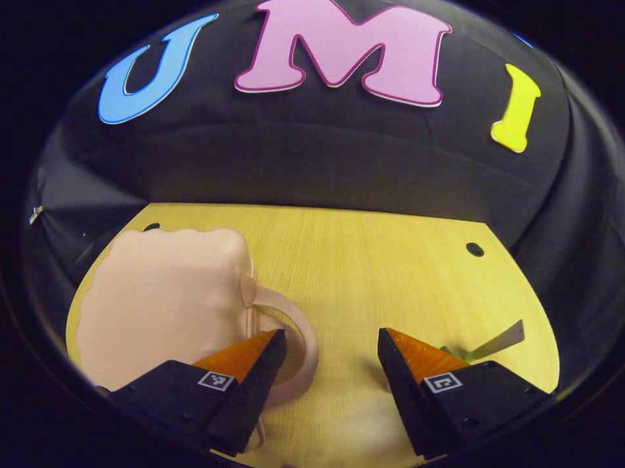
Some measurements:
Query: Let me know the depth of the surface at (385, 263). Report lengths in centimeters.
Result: approx. 39.9cm
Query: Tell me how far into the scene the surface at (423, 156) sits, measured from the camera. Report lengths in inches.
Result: approx. 14.9in
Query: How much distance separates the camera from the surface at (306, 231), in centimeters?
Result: approx. 47.0cm
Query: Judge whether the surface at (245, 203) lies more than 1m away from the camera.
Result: nope
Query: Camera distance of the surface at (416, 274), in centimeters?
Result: approx. 37.3cm
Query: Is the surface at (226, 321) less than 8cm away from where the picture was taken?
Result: nope
